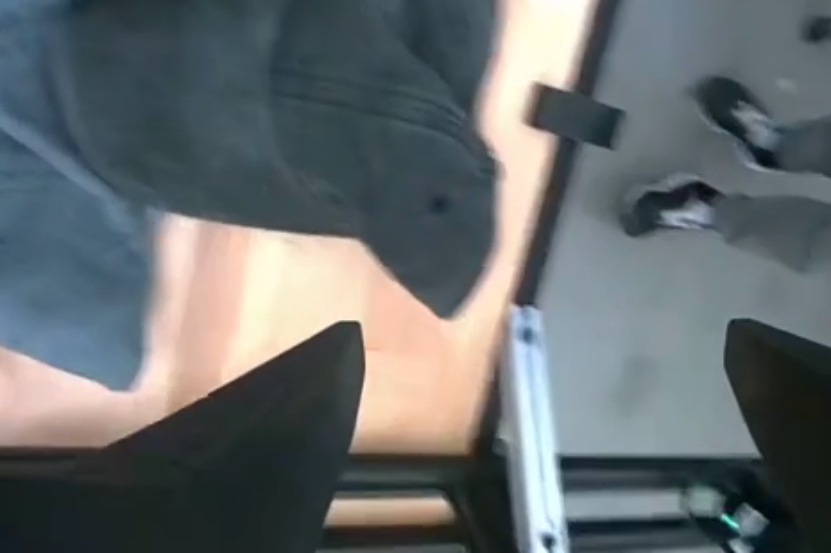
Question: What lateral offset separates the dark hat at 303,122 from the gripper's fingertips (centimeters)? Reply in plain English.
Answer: To be in line with the dark hat at 303,122, the fingertips should slide 9 cm left.

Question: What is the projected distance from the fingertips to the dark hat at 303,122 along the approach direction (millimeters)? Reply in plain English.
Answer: The gripper's remaining advance to be level with the dark hat at 303,122 is 148 mm.

